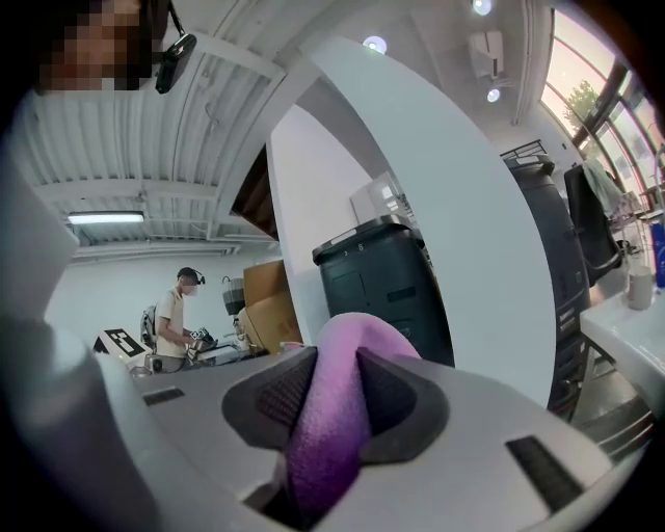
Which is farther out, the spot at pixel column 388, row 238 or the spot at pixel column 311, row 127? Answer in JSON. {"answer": "spot at pixel column 311, row 127"}
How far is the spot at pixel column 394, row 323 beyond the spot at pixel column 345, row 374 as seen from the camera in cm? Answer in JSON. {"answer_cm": 51.0}
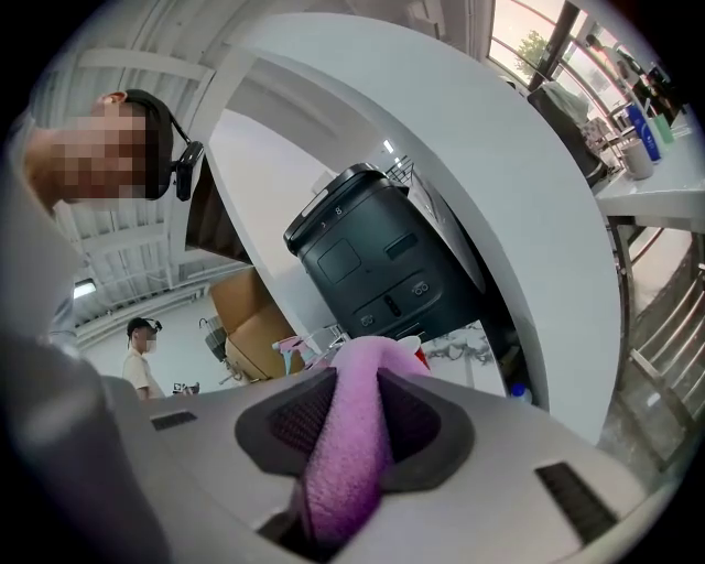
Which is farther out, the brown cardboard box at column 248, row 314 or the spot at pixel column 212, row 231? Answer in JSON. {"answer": "spot at pixel column 212, row 231"}
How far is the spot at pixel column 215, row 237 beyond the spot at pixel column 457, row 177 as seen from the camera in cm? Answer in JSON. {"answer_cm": 163.9}
